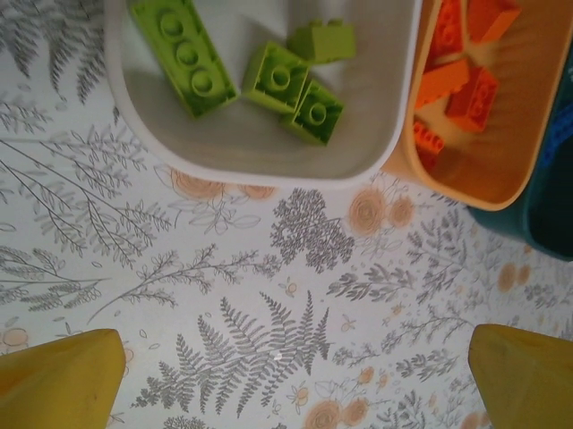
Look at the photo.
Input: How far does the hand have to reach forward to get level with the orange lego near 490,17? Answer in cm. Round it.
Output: ~28 centimetres
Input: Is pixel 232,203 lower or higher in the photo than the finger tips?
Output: higher
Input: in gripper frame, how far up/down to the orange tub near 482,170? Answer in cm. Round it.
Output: down: 3 centimetres
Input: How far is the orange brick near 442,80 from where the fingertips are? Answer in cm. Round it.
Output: ~25 centimetres
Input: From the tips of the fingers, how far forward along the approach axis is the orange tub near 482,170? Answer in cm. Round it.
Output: ~24 centimetres
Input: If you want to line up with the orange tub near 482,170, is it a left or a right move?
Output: right
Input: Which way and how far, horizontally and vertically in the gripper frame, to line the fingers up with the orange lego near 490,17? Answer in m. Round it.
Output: right: 0.17 metres, up: 0.10 metres
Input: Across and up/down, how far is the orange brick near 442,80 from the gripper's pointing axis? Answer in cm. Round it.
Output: right: 12 centimetres, up: 5 centimetres
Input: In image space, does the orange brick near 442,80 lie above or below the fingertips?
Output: above
